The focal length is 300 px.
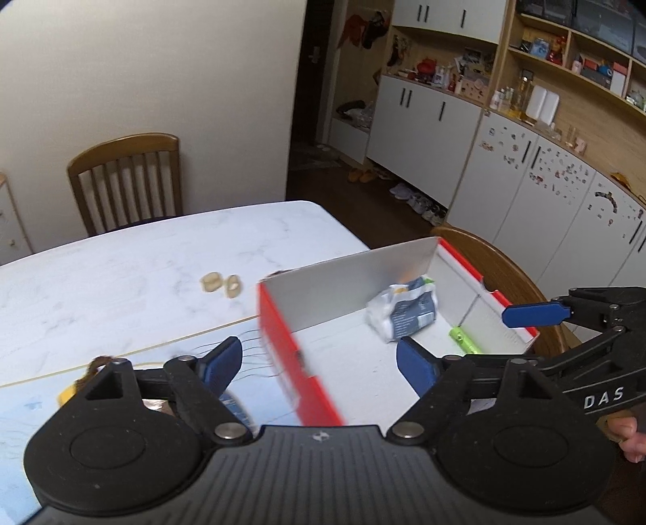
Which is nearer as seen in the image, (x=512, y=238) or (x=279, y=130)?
(x=279, y=130)

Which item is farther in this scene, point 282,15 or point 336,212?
point 336,212

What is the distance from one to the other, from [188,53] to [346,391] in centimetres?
117.8

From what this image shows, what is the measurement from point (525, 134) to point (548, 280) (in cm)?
88.7

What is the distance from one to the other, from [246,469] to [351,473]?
1.9 centimetres

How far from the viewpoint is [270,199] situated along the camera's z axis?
1.483 m

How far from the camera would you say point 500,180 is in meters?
1.594

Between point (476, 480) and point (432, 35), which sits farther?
point (432, 35)

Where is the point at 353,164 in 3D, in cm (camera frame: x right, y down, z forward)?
(32.1, -102.6, 280.7)

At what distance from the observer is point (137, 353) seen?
1.091 ft

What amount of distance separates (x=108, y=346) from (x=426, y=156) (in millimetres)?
2237

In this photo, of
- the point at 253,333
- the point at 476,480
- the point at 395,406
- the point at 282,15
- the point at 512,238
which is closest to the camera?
the point at 476,480

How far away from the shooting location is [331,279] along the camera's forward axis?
368 mm

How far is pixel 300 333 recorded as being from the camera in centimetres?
39.8

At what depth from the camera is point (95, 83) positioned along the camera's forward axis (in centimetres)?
68.9

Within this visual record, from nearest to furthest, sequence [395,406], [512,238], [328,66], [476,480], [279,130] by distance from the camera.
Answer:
1. [476,480]
2. [395,406]
3. [279,130]
4. [512,238]
5. [328,66]

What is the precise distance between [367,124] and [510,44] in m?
1.513

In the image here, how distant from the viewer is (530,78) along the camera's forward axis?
1358 mm

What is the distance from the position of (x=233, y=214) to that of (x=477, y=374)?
0.576m

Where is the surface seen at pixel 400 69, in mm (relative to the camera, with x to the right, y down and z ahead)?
(686, -1721, 2118)

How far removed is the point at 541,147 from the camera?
129.0cm

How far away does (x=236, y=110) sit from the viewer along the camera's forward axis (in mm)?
1090

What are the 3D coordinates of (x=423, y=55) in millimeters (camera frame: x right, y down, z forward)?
(890, -1841, 2015)
